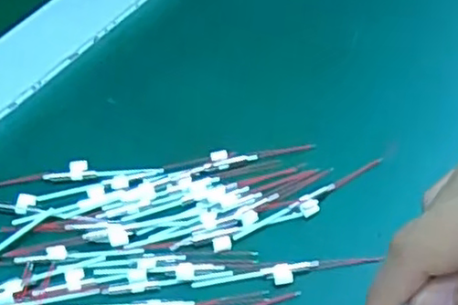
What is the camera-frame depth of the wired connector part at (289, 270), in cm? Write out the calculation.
Opposite edges: (197, 280), (374, 262)
Physical size parallel to the image plane ≈ 8.3 cm
Size in the image = √((374 - 197)² + (280 - 262)²) = 178 px
Focal length ≈ 640 px
Distance from the camera = focal length · physical size / size in the image = 640 · 8.3 / 178 = 29.8 cm
